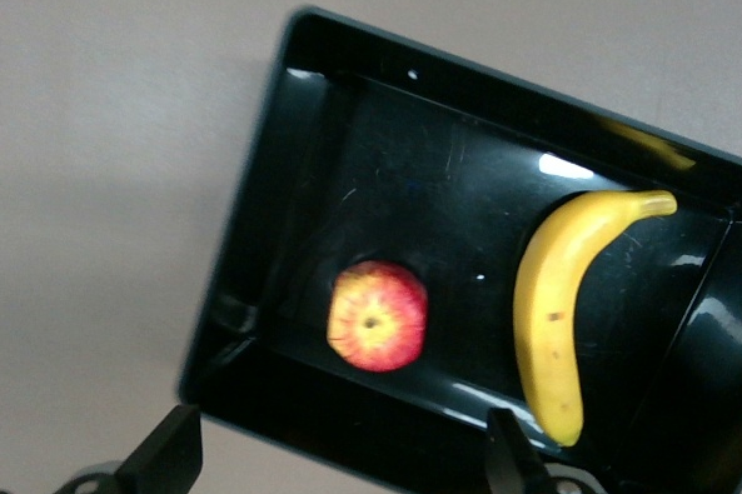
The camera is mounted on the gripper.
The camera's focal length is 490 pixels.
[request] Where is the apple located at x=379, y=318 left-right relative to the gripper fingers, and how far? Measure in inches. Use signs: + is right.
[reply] +0.5
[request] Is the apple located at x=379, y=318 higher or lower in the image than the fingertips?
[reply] higher
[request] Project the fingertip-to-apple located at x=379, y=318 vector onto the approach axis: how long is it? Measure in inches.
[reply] 5.6
